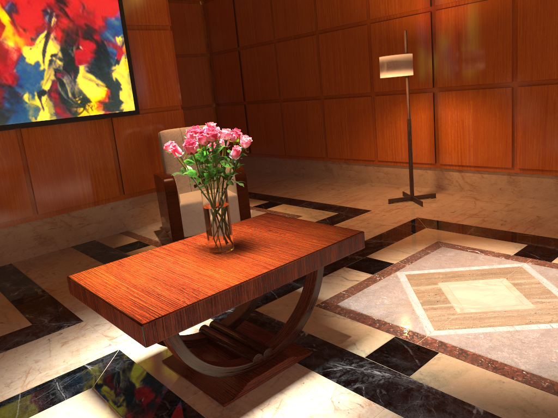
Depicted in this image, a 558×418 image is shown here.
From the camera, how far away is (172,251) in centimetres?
232

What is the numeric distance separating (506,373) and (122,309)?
1566 mm

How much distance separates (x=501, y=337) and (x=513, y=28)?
10.3 ft

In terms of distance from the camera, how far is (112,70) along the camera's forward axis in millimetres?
4477

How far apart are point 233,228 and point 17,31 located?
2.75 meters

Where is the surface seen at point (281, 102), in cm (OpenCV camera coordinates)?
(3, -123, 678)

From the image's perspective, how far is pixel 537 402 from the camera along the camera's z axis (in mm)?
1817

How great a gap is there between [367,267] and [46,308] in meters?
2.12

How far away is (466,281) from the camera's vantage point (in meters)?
2.92

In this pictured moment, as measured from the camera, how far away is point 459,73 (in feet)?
15.6

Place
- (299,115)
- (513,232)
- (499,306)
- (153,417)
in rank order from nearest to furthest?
(153,417), (499,306), (513,232), (299,115)

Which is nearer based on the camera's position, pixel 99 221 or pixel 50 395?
pixel 50 395

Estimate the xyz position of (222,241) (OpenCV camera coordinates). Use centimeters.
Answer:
(-26, 24, 219)

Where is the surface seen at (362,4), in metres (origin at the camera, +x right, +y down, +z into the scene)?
(0.94, -2.09, 5.43)

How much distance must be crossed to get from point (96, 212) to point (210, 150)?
277 centimetres

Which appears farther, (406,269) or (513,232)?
(513,232)

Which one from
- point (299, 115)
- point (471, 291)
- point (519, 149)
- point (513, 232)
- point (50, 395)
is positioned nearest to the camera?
point (50, 395)

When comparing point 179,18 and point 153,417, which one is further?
point 179,18

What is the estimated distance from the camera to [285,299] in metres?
2.91

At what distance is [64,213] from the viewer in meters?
4.39

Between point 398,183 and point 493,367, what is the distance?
3.71 metres

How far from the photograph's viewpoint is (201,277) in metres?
1.94

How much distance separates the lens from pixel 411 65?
437cm
